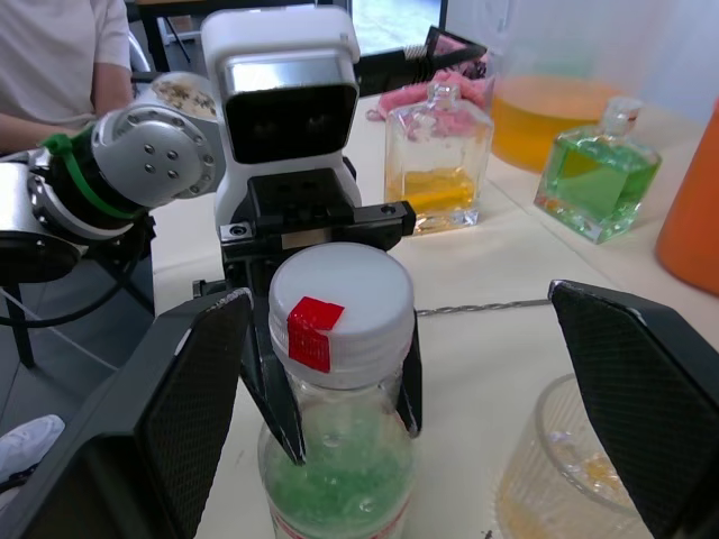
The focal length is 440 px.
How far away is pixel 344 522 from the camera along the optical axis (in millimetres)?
147

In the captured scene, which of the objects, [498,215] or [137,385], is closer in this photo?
[137,385]

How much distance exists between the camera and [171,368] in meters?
0.064

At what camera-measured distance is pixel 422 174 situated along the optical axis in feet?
1.386

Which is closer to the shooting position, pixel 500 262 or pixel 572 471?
pixel 572 471

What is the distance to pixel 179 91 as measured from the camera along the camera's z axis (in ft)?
0.759

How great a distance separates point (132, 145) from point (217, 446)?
201mm

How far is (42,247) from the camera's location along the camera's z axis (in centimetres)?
26.0

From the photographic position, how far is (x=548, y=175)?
1.548ft

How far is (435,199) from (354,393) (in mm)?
354

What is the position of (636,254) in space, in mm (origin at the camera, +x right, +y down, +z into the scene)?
(276, -9, 437)

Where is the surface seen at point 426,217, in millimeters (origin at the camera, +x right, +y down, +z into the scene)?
(68, -47, 452)

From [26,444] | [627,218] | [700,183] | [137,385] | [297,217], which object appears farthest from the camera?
[26,444]

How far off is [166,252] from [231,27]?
0.347 m

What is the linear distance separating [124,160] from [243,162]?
0.394 ft

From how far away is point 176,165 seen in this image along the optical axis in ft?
0.779

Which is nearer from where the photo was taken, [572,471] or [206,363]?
[206,363]

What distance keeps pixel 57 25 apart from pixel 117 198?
91.8 centimetres

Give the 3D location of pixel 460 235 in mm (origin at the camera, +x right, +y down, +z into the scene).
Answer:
(105, -29, 462)

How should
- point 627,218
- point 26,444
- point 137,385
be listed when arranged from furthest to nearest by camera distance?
point 26,444
point 627,218
point 137,385

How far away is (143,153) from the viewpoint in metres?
0.232

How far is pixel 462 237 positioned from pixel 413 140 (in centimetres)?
11.7

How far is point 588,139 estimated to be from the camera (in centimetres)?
43.9
